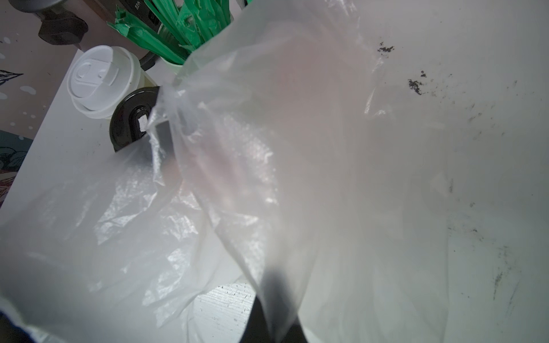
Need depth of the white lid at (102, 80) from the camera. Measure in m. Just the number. 0.211
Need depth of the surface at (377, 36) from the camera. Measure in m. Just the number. 0.373
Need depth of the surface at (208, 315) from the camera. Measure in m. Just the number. 0.310
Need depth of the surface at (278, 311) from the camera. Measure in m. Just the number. 0.068
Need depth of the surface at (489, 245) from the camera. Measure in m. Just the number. 0.266
